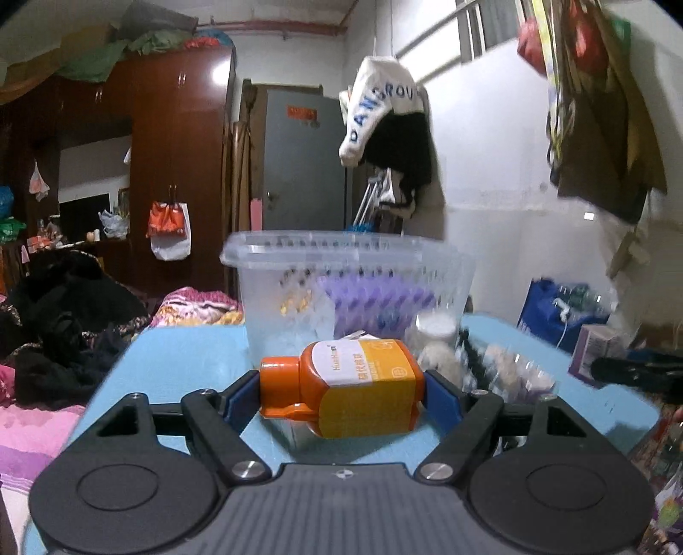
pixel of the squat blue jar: No squat blue jar visible.
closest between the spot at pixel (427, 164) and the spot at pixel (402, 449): The spot at pixel (402, 449).
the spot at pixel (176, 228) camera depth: 7 ft.
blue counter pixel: (179, 362)
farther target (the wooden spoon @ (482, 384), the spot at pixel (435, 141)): No wooden spoon in view.
